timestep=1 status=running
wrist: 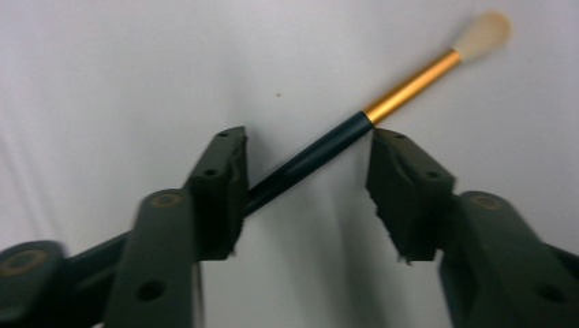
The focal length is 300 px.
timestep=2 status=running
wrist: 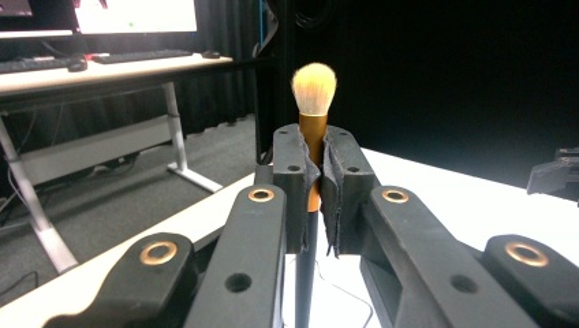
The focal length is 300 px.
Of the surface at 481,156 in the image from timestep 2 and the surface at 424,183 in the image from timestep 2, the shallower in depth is the surface at 424,183 in the image from timestep 2.
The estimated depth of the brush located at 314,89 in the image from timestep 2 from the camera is 10 centimetres.
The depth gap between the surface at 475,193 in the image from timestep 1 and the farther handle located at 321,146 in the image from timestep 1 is 3 centimetres.
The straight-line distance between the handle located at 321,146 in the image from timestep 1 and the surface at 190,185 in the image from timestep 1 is 5 centimetres.
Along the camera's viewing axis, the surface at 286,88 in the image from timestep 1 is 10 centimetres out.
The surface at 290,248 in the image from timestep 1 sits 11 centimetres from the camera.
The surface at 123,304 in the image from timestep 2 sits 5 centimetres from the camera.
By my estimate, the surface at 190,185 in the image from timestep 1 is 7 centimetres from the camera.
